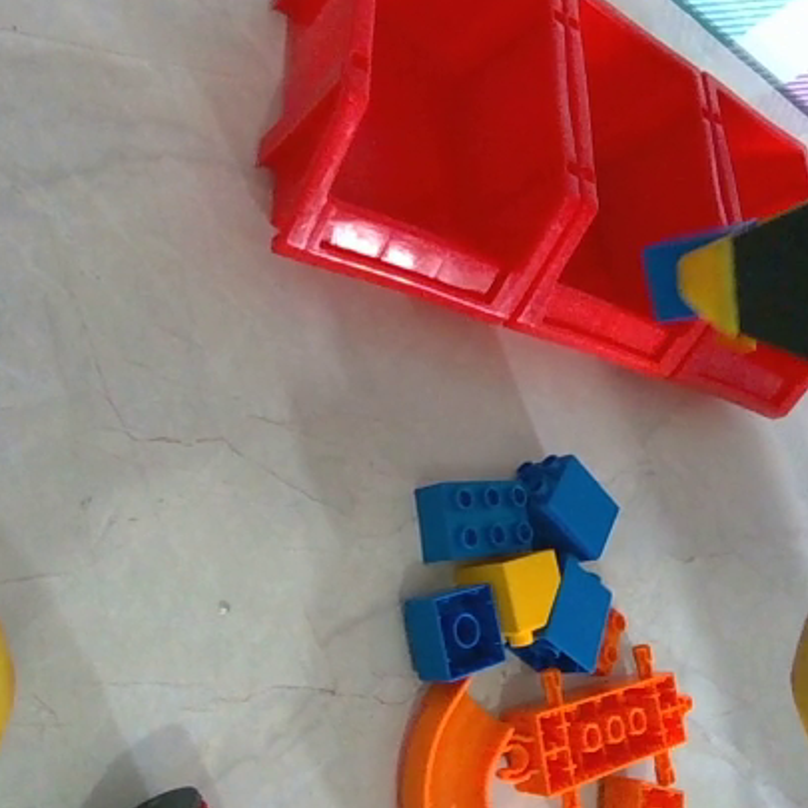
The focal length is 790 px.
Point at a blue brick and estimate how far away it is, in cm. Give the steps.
Position in the image: (571, 507)
Edge pixels: (558, 457), (586, 559)
Apparent size = sqrt((586 - 558)**2 + (559 - 457)**2) = 106 px
Physical size ~ 4.7 cm
Depth = focal length * physical size / apparent size = 790 * 4.7 / 106 = 35.0 cm
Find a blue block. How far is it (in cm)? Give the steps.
Position in the image: (451, 627)
Edge pixels: (409, 645), (500, 624)
Apparent size = sqrt((500 - 409)**2 + (645 - 624)**2) = 93 px
Physical size ~ 3.8 cm
Depth = focal length * physical size / apparent size = 790 * 3.8 / 93 = 32.3 cm
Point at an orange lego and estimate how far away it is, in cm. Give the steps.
Position in the image: (455, 743)
Edge pixels: (402, 756), (499, 756)
Apparent size = 499 - 402 = 97 px
Physical size ~ 3.9 cm
Depth = focal length * physical size / apparent size = 790 * 3.9 / 97 = 31.8 cm
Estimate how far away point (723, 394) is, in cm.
46.7
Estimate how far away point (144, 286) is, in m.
0.293
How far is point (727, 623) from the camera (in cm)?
44.8
